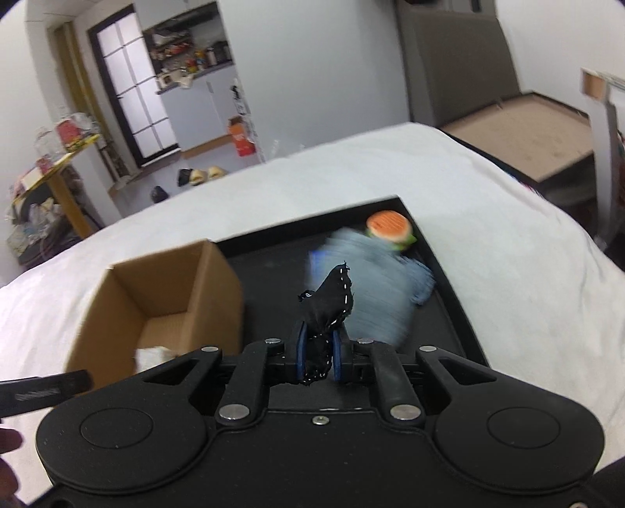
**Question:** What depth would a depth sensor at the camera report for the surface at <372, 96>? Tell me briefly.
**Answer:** I'd say 1.446 m.

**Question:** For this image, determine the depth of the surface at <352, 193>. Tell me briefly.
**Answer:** I'd say 0.476 m.

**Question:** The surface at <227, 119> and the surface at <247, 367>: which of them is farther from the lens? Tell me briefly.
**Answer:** The surface at <227, 119> is the more distant one.

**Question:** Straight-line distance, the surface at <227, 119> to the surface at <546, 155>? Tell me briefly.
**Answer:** Around 2.527 m.

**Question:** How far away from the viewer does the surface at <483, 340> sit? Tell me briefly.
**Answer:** 0.234 m.

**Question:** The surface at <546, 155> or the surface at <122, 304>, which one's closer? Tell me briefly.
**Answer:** The surface at <122, 304>, by the look of it.

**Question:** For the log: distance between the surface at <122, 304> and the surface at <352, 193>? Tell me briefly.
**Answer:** I get 0.383 m.

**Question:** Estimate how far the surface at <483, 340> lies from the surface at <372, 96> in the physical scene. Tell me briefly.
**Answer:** ~1.570 m

